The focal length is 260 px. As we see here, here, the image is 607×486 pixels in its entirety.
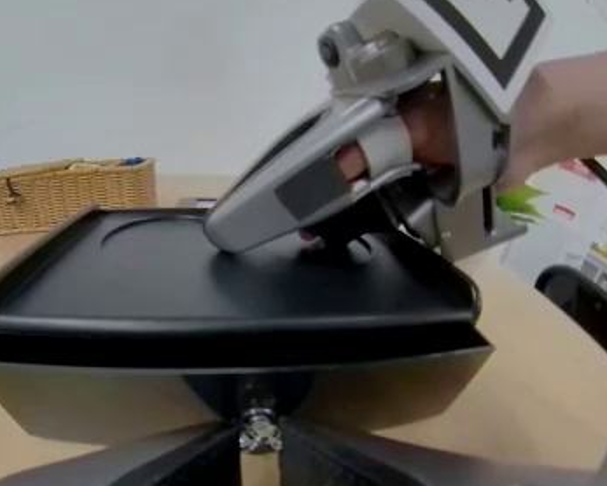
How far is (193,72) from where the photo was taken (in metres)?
0.701

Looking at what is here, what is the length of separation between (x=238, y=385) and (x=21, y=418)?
132mm

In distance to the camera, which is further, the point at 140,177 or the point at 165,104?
the point at 165,104

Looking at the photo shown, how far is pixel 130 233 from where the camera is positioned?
0.151 meters

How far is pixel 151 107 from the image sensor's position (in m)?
0.707

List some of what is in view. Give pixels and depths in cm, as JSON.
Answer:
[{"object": "tan drawer", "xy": [88, 394], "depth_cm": 8.2}, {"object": "small metal knob", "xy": [256, 427], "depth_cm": 9.2}]

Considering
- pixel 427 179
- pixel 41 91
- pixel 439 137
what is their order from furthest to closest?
pixel 41 91 > pixel 427 179 > pixel 439 137

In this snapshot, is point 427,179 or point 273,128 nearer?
point 427,179

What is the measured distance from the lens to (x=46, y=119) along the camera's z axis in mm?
611

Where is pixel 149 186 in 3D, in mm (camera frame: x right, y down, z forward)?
(-240, -100, 378)

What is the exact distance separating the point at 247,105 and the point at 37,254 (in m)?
0.806

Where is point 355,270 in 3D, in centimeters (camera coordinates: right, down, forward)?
(3.0, 1.5, 15.1)

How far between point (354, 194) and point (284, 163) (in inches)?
1.36

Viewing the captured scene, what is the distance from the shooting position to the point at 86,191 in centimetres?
30.3

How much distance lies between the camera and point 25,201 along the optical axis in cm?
26.8

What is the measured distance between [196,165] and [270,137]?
0.251 metres

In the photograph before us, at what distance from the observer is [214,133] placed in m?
0.789

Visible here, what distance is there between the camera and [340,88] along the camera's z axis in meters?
0.140
